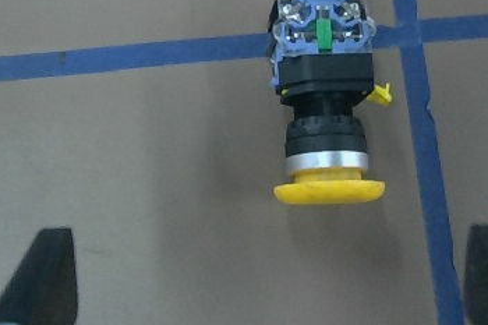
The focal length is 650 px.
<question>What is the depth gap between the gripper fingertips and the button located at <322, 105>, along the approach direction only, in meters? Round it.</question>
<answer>Around 0.08 meters</answer>
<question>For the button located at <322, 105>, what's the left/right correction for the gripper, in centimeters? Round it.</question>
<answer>Right: 2 centimeters</answer>
